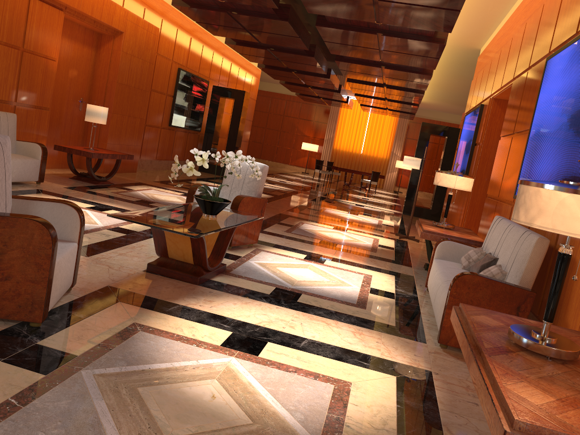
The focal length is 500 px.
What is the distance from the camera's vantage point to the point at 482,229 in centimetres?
669

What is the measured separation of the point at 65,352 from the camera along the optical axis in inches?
99.2

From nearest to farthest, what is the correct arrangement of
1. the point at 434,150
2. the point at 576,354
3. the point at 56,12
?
the point at 576,354
the point at 56,12
the point at 434,150

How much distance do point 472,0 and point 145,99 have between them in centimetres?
674

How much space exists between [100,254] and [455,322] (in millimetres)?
3111

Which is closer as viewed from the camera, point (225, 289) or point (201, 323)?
point (201, 323)

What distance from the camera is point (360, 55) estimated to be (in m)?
10.1

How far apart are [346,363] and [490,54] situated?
824 cm

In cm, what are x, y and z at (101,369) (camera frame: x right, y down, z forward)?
(-91, 83, 242)

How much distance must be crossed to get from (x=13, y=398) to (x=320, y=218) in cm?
760

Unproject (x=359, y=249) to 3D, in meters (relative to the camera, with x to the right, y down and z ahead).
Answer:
(0.97, 0.72, 6.98)

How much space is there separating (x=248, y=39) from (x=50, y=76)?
4.28 metres

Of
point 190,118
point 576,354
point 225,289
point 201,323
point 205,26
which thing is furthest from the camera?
point 190,118

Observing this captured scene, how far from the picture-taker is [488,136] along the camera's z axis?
27.4ft

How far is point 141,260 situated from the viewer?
4383mm

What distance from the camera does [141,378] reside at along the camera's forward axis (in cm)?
242

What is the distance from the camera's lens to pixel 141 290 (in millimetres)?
3628

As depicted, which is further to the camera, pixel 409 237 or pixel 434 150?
pixel 434 150

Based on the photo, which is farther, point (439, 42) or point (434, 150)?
point (434, 150)

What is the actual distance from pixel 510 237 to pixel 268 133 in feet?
73.2

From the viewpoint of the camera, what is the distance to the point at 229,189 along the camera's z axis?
19.5 ft

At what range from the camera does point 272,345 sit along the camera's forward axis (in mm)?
3100

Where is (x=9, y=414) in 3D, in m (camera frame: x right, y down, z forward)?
(-1.09, 0.84, 1.95)
